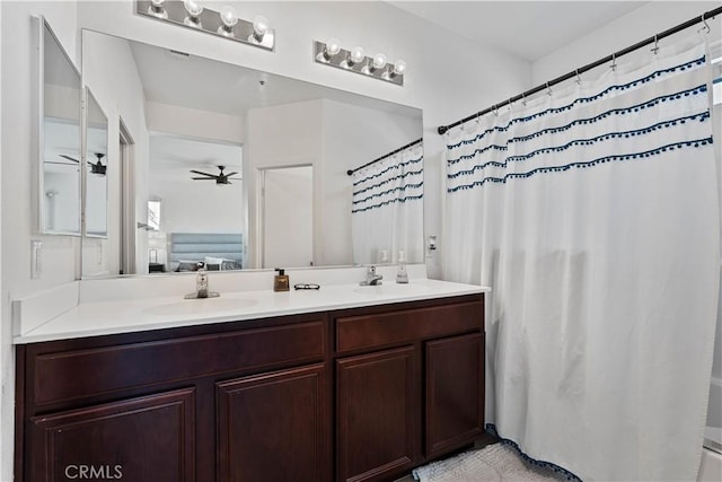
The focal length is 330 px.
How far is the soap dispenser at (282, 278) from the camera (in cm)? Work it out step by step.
Endpoints: (281, 268), (281, 291)
Physical size: about 12.2 cm
Size in pixels = 291 - 268 = 23 px
Depth = focal length * physical size / size in pixels = 330 * 12.2 / 23 = 175.0 cm
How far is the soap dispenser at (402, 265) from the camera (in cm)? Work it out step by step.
Endpoints: (402, 250), (402, 283)
Physical size: about 21.5 cm
Size in pixels = 283 - 250 = 33 px
Depth = focal length * physical size / size in pixels = 330 * 21.5 / 33 = 215.0 cm
